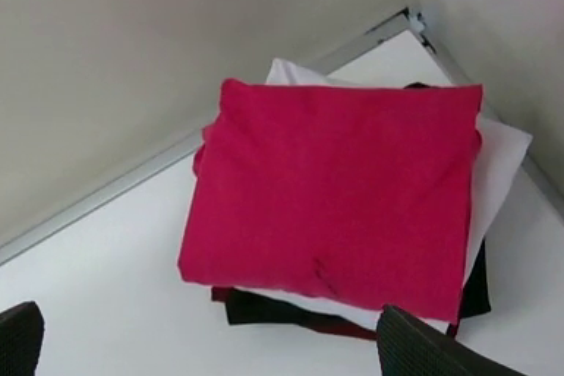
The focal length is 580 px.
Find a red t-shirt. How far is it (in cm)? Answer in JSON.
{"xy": [334, 196], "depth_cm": 42.3}
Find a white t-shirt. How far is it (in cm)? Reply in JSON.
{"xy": [498, 182], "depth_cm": 42.2}
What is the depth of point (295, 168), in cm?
44.0
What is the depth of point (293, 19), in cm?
59.7
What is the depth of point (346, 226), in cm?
41.4
